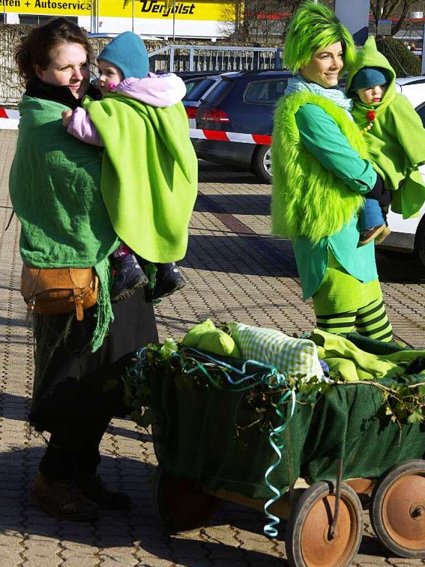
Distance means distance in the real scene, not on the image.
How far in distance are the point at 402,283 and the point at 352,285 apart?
25.1 ft

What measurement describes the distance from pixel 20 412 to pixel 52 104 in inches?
123

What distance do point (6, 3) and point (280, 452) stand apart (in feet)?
248

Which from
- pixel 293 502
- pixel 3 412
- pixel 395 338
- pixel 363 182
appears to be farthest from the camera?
pixel 395 338

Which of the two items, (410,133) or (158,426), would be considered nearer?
(158,426)

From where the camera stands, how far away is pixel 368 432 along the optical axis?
587 centimetres

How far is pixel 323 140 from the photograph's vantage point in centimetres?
715

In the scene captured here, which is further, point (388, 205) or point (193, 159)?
point (388, 205)

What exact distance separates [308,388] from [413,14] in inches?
2448

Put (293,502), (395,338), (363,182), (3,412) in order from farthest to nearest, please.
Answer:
1. (395,338)
2. (3,412)
3. (363,182)
4. (293,502)

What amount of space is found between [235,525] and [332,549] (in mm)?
932

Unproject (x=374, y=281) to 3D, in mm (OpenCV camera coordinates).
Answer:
(780, -12, 7621)

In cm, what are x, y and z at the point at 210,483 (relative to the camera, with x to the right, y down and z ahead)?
(-1, 74, 588)

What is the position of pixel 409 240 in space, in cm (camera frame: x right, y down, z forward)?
(179, -40, 1443)

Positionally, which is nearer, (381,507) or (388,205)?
(381,507)

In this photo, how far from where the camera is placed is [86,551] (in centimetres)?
620

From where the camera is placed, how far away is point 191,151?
6.10m

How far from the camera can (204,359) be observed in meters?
5.91

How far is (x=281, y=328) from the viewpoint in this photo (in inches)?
469

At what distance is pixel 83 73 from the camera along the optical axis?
6.22 m

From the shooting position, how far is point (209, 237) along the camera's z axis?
18.8 metres

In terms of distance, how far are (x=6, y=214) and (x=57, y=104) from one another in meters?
14.7

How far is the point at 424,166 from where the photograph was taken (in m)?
14.0
